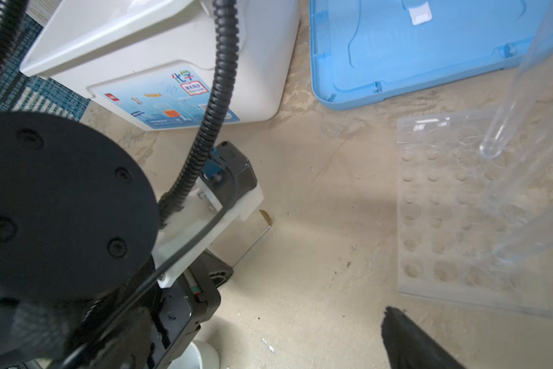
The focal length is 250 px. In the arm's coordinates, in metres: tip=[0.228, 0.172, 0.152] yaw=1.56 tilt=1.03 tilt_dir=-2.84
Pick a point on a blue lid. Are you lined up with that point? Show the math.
Blue lid: at (474, 14)
Going straight down, the gripper lands at: (338, 324)
Error right in the picture ≈ 0.173 m
Error up in the picture ≈ 0.256 m
Picture right, in the arm's axes = (cos(yaw), sin(yaw)) = (cos(1.56), sin(1.56)) = (0.011, 1.000)
Picture up, in the arm's axes = (-sin(yaw), cos(yaw)) = (-1.000, 0.011)
Move = error right × picture right + error up × picture up = 0.173 × (0.011, 1.000) + 0.256 × (-1.000, 0.011) = (-0.254, 0.176) m
Target = tip + move = (0.228, 0.172) + (-0.254, 0.176) = (-0.026, 0.348) m
Distance to move = √((-0.254)² + 0.176²) = 0.309 m
Lined up (within 0.02 m)? 0.309 ≥ 0.02, so no
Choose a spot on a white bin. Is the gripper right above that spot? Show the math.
White bin: at (124, 43)
Going straight down, the gripper lands at: (338, 324)
Error right in the picture ≈ -0.133 m
Error up in the picture ≈ 0.218 m
Picture right, in the arm's axes = (cos(yaw), sin(yaw)) = (cos(1.56), sin(1.56)) = (0.011, 1.000)
Picture up, in the arm's axes = (-sin(yaw), cos(yaw)) = (-1.000, 0.011)
Move = error right × picture right + error up × picture up = -0.133 × (0.011, 1.000) + 0.218 × (-1.000, 0.011) = (-0.219, -0.131) m
Target = tip + move = (0.228, 0.172) + (-0.219, -0.131) = (0.009, 0.041) m
Distance to move = √((-0.219)² + (-0.131)²) = 0.255 m
Lined up (within 0.02 m)? 0.255 ≥ 0.02, so no
